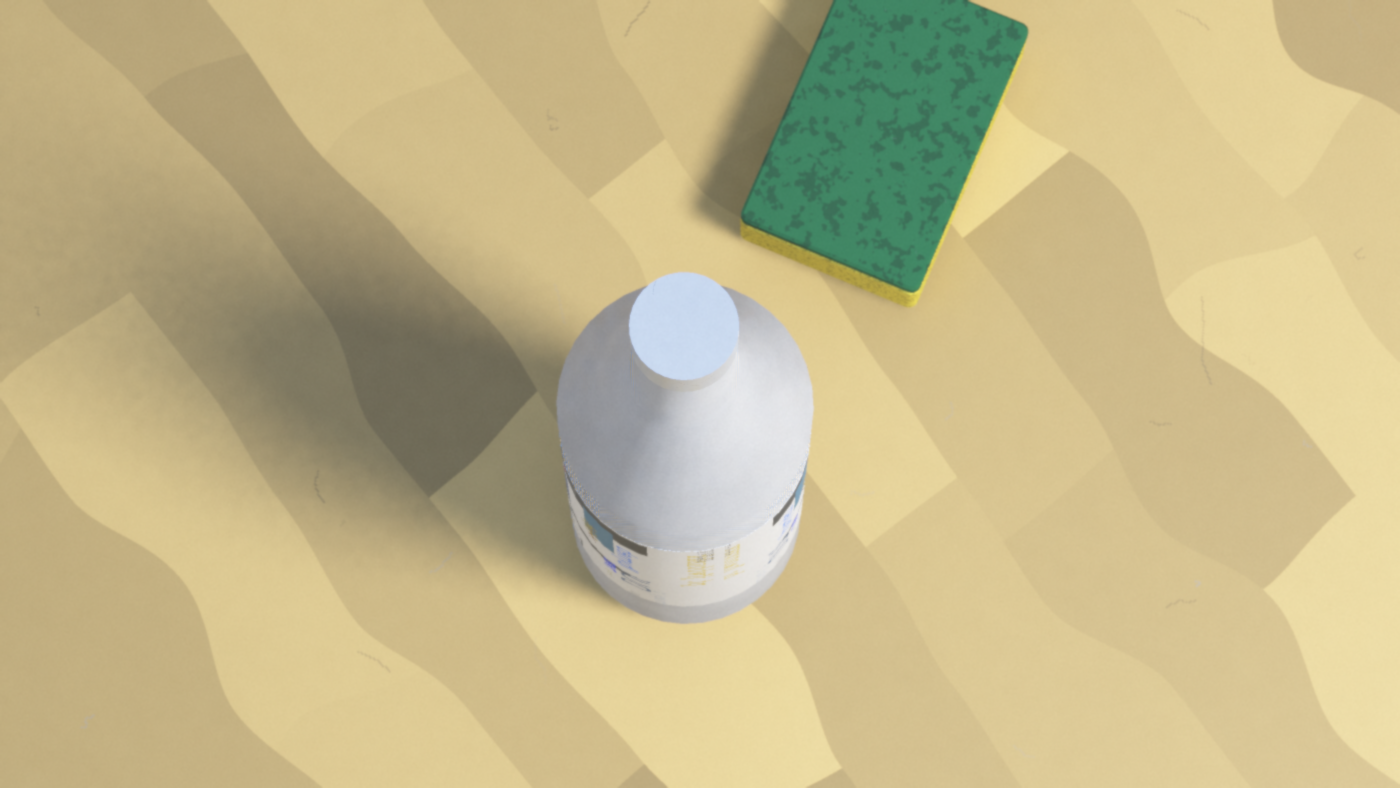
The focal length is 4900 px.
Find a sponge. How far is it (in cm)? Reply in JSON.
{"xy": [883, 139], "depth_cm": 162.5}
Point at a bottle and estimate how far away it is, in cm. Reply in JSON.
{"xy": [685, 448], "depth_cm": 140.5}
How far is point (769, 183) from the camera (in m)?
1.62
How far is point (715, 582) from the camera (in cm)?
154.4
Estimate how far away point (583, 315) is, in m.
1.64
